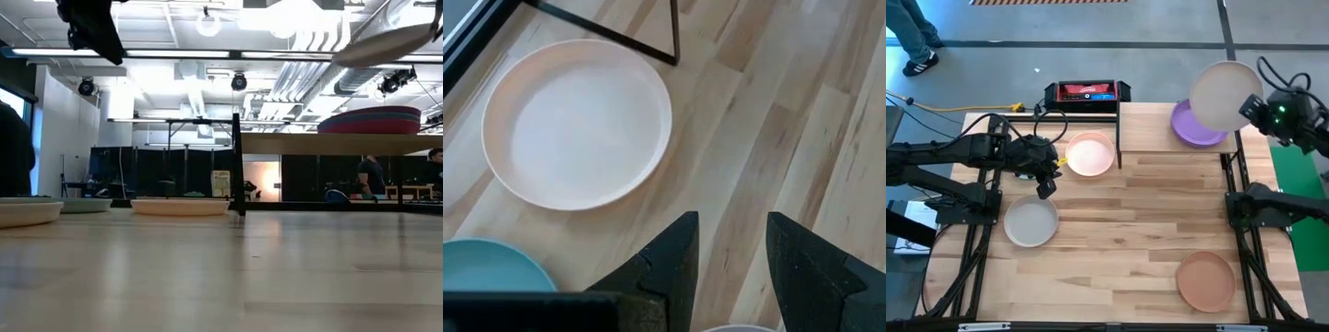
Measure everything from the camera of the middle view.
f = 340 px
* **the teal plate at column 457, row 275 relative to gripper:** left 9 inches / down 5 inches / forward 6 inches
